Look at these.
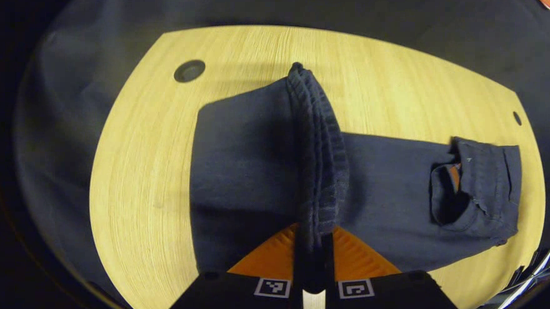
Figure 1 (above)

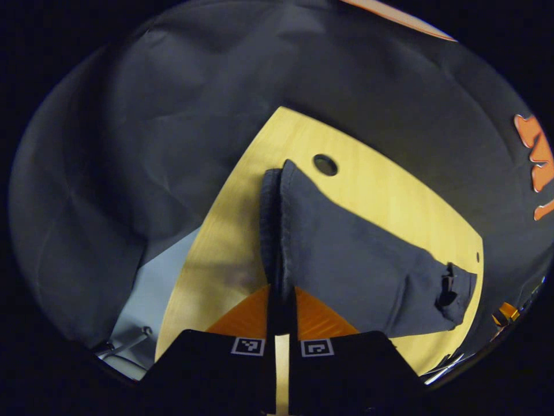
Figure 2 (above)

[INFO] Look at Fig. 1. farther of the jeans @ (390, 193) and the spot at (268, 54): the spot at (268, 54)
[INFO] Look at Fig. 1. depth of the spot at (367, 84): 281 millimeters
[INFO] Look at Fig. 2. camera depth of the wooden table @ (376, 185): 348 millimeters
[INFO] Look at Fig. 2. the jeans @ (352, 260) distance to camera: 242 millimeters
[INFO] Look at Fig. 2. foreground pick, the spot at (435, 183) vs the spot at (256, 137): the spot at (256, 137)
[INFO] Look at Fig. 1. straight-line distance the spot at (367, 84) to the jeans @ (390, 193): 202 millimeters
